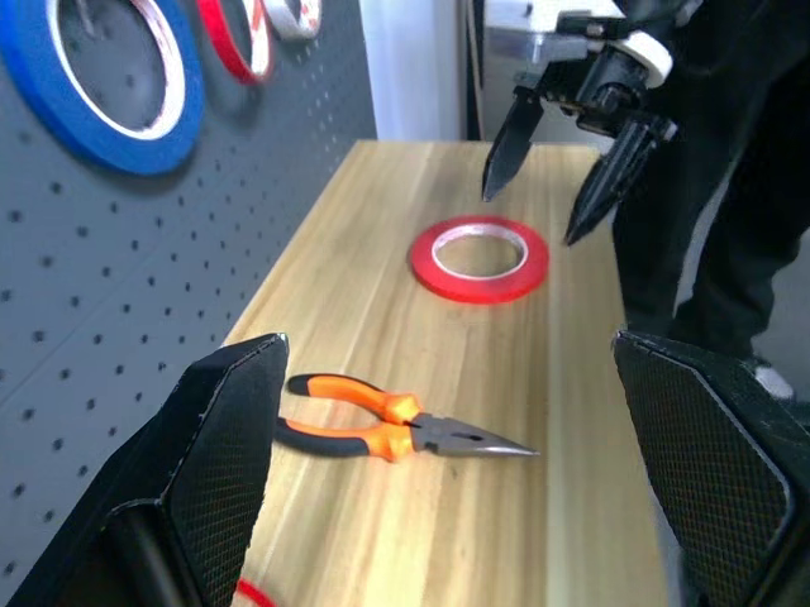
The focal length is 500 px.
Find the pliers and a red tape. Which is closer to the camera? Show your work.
Pliers: pixel (409, 430), depth ≈ 28.5 cm
Red tape: pixel (510, 285), depth ≈ 38.1 cm
Compare the depths: 28.5 < 38.1
Closer: pliers
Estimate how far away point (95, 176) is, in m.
0.239
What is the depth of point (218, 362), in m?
0.081
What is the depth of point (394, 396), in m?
0.299
